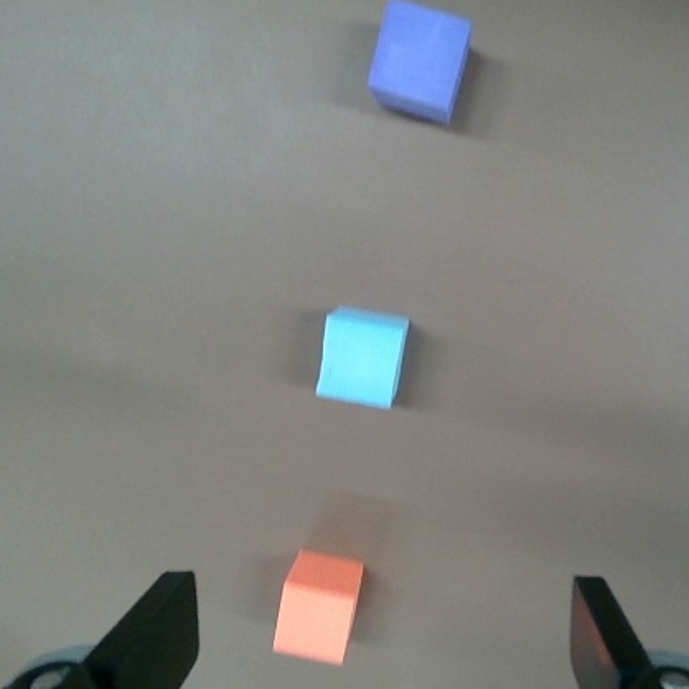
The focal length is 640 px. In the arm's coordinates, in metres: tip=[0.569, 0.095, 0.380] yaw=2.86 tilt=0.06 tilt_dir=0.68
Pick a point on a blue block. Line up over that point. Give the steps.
Blue block: pixel (422, 42)
Going straight down, the gripper lands at: (430, 355)
Offset right in the image ≈ 0.000 m
Offset up in the image ≈ 0.231 m
Image right, in the arm's axes = (cos(yaw), sin(yaw)) = (cos(2.86), sin(2.86)) = (-0.961, 0.278)
Image up, in the arm's axes = (-sin(yaw), cos(yaw)) = (-0.278, -0.961)
Move = offset right × image right + offset up × image up = 0.000 × (-0.961, 0.278) + 0.231 × (-0.278, -0.961) = (-0.064, -0.222) m
Target = tip + move = (0.569, 0.095) + (-0.064, -0.222) = (0.505, -0.127) m
Distance to move = √((-0.064)² + (-0.222)²) = 0.231 m
Lined up before moving (within 0.02 m)? 0.231 ≥ 0.02, so no
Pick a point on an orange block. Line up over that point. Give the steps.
Orange block: pixel (320, 594)
Going straight down, the gripper lands at: (430, 355)
Offset right in the image ≈ -0.092 m
Offset up in the image ≈ -0.190 m
Image right, in the arm's axes = (cos(yaw), sin(yaw)) = (cos(2.86), sin(2.86)) = (-0.961, 0.278)
Image up, in the arm's axes = (-sin(yaw), cos(yaw)) = (-0.278, -0.961)
Move = offset right × image right + offset up × image up = -0.092 × (-0.961, 0.278) + (-0.190) × (-0.278, -0.961) = (0.141, 0.157) m
Target = tip + move = (0.569, 0.095) + (0.141, 0.157) = (0.710, 0.252) m
Distance to move = √(0.141² + 0.157²) = 0.211 m
Lined up before moving (within 0.02 m)? 0.211 ≥ 0.02, so no
